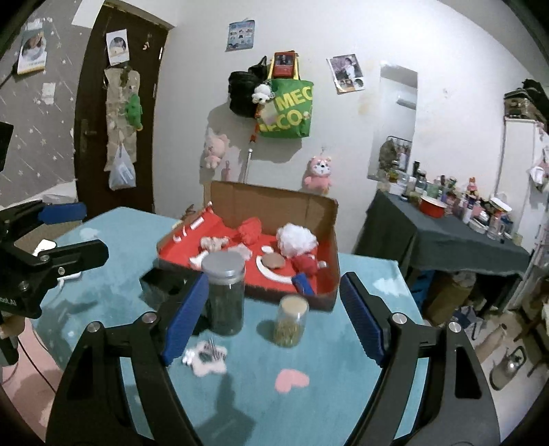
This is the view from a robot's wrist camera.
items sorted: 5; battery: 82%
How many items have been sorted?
5 items have been sorted.
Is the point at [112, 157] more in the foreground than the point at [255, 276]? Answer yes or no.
no
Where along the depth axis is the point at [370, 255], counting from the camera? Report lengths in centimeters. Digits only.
123.6
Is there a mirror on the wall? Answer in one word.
Yes
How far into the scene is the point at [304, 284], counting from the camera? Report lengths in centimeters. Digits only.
39.6
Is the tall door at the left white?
No, it's dark brown.
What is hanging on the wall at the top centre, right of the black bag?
It is a green shopping bag with yellow lettering.
